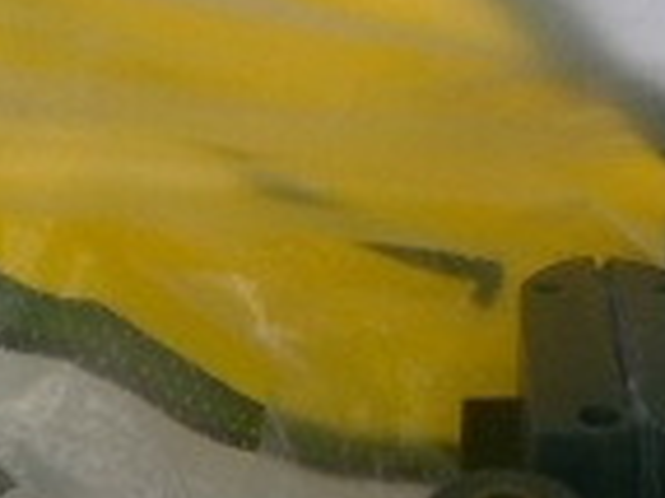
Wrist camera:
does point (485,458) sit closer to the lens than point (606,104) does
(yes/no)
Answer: yes
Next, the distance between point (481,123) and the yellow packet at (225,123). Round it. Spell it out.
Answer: three centimetres
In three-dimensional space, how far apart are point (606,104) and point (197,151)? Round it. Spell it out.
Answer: five centimetres
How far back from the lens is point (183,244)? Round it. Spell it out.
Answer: twelve centimetres
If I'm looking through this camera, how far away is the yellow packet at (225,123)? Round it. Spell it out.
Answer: eleven centimetres
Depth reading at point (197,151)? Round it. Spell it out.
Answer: twelve centimetres
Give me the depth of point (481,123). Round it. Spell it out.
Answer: eleven centimetres
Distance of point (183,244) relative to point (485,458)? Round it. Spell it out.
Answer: five centimetres
